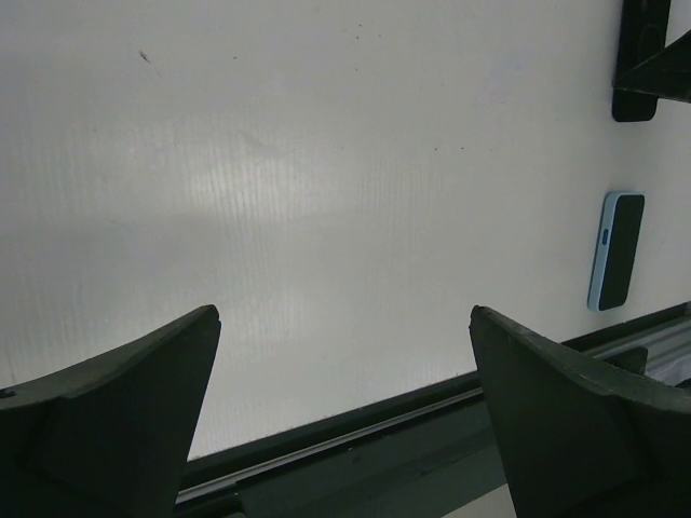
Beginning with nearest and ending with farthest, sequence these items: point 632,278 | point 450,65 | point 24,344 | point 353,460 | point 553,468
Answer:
point 553,468 → point 24,344 → point 450,65 → point 353,460 → point 632,278

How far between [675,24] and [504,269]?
1.214 feet

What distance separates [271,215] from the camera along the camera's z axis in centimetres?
29.7

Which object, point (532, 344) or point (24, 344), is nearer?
point (532, 344)

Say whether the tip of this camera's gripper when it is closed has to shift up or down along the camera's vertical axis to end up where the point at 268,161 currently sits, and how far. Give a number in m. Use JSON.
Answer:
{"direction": "up", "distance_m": 0.088}

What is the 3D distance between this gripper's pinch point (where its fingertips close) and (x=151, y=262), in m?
0.168

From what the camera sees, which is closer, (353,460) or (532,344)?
(532,344)

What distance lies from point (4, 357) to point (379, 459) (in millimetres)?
304

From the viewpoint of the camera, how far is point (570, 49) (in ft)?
1.360

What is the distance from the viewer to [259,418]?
327mm

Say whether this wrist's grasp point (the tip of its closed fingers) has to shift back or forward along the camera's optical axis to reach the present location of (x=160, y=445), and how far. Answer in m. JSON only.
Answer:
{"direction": "back", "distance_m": 0.045}

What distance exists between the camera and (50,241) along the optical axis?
0.771 ft

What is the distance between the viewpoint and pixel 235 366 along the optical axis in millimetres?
308

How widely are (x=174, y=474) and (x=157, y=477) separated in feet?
0.036

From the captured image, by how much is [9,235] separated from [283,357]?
0.188 meters

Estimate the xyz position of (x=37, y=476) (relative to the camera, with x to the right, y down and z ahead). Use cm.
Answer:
(-4.7, 3.2, 6.4)

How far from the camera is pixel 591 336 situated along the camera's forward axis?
553 mm

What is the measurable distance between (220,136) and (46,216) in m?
0.108

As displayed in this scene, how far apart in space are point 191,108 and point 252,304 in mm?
135

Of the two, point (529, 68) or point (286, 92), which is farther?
point (529, 68)

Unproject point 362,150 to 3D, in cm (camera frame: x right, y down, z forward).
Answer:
(1.1, -8.7, 32.2)

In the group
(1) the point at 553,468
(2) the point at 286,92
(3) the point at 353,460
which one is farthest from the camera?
(3) the point at 353,460

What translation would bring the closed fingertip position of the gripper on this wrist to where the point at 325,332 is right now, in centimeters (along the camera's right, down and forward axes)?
(-1.7, 3.7, 19.1)

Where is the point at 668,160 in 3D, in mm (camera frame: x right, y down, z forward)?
(425, -139, 554)

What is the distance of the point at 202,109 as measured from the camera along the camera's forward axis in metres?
0.260

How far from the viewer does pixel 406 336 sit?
38.5cm

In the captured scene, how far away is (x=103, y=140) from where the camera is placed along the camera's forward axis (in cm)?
23.7
